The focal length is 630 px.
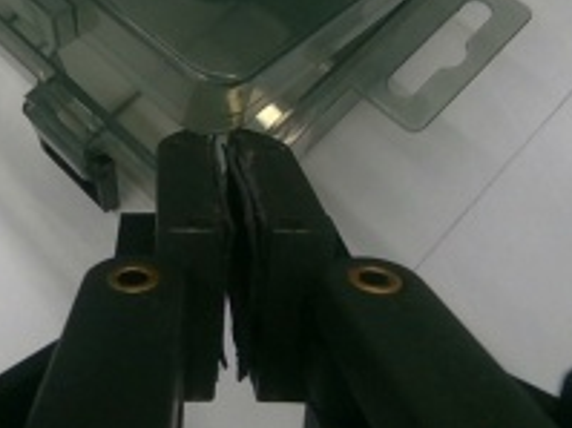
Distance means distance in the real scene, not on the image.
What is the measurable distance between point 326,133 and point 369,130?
0.45 inches

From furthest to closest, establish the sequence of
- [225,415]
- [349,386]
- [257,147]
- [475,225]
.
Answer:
[475,225] → [225,415] → [257,147] → [349,386]

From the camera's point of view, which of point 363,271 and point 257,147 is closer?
point 363,271

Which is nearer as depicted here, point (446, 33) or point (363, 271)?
point (363, 271)

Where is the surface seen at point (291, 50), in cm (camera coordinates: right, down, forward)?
(0.1, -2.7, 10.2)

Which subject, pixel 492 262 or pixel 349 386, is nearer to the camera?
pixel 349 386

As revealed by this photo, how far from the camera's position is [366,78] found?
13.8 centimetres

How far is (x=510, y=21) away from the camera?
145 mm

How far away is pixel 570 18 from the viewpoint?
188mm

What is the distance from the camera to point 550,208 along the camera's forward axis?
6.65 inches

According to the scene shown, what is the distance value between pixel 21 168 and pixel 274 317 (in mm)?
110

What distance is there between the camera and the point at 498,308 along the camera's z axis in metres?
0.16

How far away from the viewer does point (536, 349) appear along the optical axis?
0.515ft

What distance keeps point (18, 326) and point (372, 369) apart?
112 mm

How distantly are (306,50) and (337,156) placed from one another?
0.06 meters

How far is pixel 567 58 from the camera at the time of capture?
0.603ft

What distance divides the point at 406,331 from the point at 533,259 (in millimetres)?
108

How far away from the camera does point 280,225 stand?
7.7 centimetres

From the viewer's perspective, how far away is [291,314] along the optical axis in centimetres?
8.0

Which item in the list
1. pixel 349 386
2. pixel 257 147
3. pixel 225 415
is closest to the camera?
pixel 349 386

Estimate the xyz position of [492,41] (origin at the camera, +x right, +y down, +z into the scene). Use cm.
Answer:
(4.4, -3.8, 14.4)

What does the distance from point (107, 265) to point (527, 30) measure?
0.15 meters

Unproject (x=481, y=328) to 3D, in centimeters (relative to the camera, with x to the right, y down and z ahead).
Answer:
(4.4, 2.6, 15.8)
